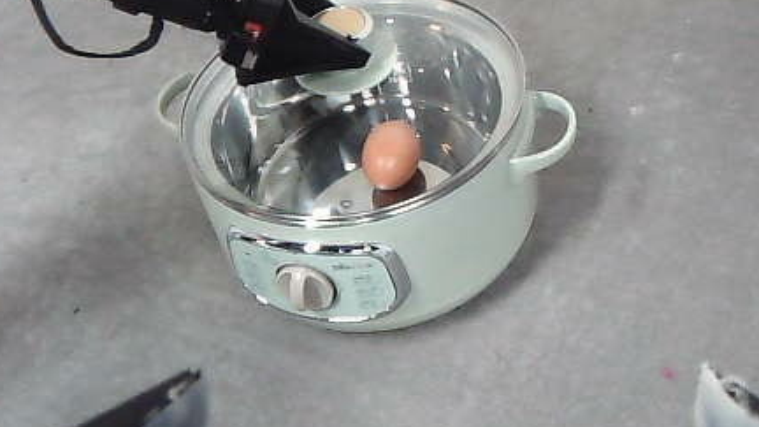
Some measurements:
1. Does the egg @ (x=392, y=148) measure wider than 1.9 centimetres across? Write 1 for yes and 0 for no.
1
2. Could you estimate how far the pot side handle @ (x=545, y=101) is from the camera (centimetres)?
Approx. 54.4 centimetres.
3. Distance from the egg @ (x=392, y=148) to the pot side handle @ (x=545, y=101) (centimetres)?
Approx. 11.9 centimetres.
